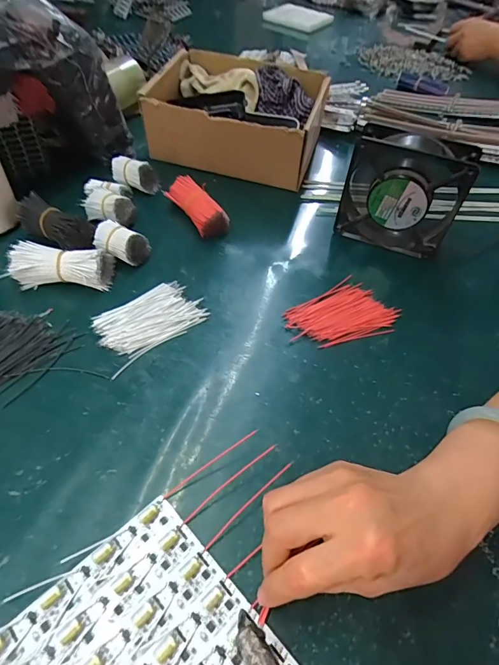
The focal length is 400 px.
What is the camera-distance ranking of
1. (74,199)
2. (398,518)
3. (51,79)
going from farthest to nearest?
(74,199) > (51,79) > (398,518)

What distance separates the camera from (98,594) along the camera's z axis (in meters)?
0.248

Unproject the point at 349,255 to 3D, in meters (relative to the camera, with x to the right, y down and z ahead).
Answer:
(0.119, -0.092, 0.475)

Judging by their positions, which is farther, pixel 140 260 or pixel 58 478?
pixel 140 260

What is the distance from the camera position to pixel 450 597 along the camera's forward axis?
0.259 m

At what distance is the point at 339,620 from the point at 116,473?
178mm

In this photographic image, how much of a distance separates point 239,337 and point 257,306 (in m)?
0.044

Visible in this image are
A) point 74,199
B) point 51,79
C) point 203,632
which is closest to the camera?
point 203,632

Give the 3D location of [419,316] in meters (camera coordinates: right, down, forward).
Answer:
(0.173, -0.017, 0.409)

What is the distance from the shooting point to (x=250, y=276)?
432 mm

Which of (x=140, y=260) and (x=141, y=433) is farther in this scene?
(x=140, y=260)

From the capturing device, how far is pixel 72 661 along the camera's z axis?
22.8 centimetres

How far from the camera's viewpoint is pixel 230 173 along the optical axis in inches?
20.72

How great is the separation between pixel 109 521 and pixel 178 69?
564 mm

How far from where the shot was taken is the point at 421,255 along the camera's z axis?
1.496ft

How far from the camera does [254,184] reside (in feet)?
1.746

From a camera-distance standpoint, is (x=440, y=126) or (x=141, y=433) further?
(x=440, y=126)

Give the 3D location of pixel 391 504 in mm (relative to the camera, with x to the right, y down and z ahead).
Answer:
(79, 96, 223)

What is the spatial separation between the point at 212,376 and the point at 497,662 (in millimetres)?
265

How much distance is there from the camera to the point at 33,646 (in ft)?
0.757

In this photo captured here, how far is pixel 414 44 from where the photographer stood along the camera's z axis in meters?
0.917

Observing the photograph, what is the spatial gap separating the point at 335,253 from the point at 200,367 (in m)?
0.224

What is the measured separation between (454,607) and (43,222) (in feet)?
1.560
